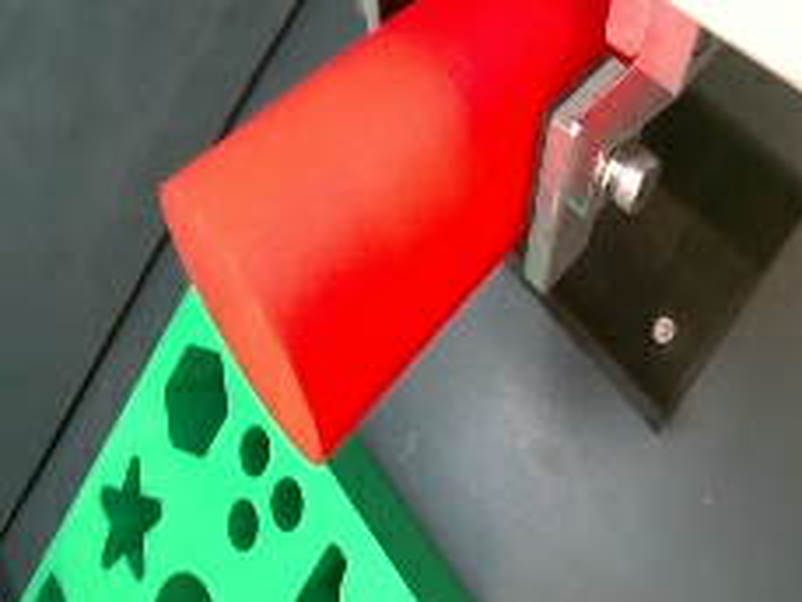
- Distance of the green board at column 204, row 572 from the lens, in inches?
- Roughly 12.5 inches.
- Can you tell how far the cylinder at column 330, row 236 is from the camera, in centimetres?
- Estimated at 10.1 centimetres.
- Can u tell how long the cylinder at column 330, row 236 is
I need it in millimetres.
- Roughly 96 millimetres.
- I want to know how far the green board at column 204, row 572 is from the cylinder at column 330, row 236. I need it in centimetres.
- Looks like 27.8 centimetres.
